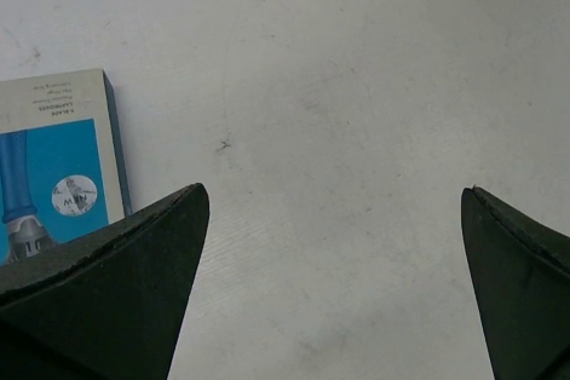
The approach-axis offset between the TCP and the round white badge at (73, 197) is 0.089 metres.
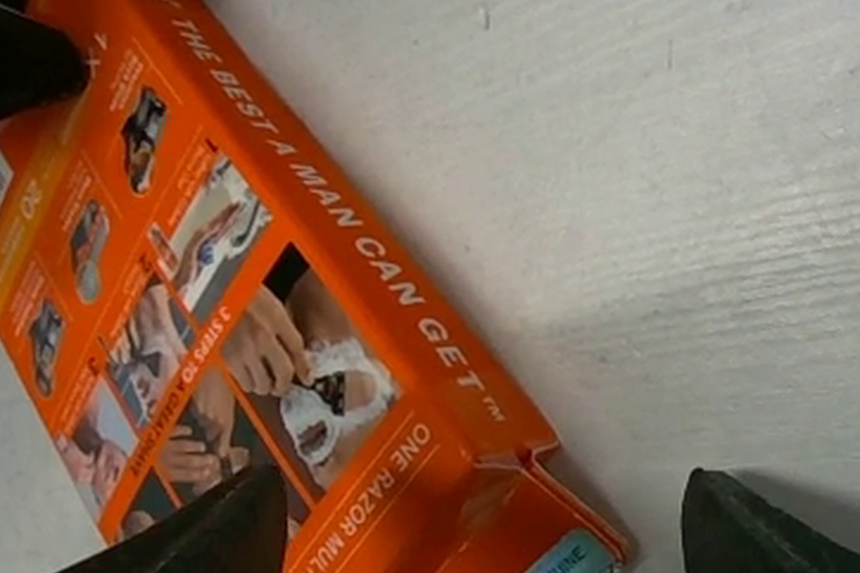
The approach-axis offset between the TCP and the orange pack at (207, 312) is 0.048 metres.
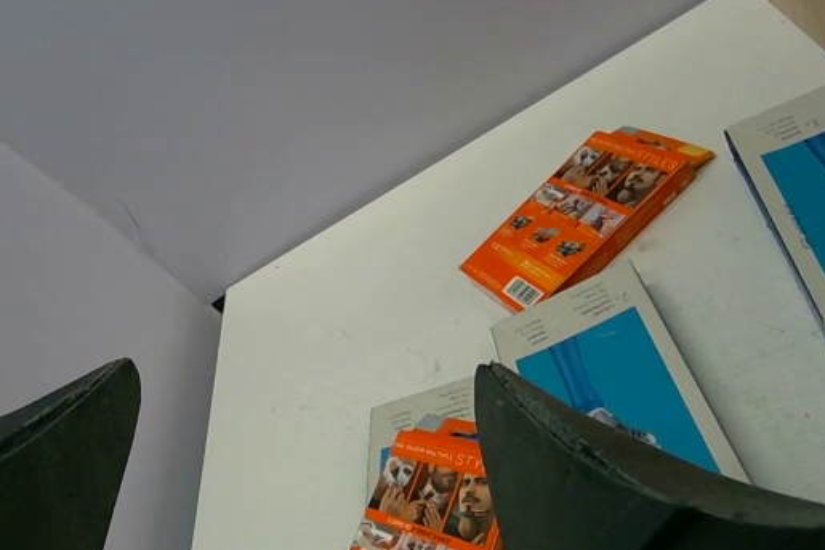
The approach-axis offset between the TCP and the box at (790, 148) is 0.266 metres.
